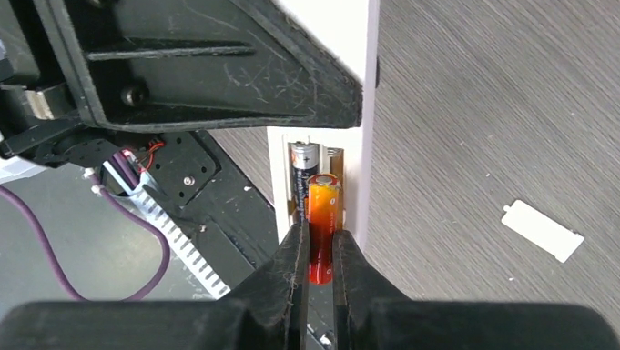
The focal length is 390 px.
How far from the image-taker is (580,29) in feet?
0.950

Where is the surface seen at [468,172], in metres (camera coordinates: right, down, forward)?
(0.136, -0.002, 0.331)

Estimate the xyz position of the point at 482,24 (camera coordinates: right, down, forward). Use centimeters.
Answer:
(13.8, -12.1, 31.2)

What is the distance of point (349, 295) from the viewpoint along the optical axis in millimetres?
81

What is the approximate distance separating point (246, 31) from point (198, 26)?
15 millimetres

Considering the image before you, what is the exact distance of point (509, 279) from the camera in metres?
0.332

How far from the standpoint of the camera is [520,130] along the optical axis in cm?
31.3

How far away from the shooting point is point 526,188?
31.7 centimetres

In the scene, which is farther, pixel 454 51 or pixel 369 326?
pixel 454 51

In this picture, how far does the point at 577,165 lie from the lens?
30.2 centimetres

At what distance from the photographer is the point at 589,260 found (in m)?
0.309

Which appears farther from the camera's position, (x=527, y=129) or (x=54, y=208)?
(x=54, y=208)

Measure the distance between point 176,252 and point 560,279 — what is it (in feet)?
1.262

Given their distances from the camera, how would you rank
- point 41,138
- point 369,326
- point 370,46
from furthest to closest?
1. point 41,138
2. point 370,46
3. point 369,326

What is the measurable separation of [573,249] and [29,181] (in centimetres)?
60.0

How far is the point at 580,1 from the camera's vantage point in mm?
287

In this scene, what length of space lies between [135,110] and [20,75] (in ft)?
0.108

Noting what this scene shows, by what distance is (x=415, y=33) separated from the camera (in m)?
0.330

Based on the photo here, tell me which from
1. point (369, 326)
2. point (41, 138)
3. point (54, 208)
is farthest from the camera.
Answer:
point (54, 208)

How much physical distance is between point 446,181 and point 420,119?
59 millimetres

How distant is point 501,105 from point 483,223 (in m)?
0.100

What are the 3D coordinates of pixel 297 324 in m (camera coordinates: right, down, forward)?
(-0.002, 0.027, 0.071)

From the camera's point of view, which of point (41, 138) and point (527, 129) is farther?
point (527, 129)
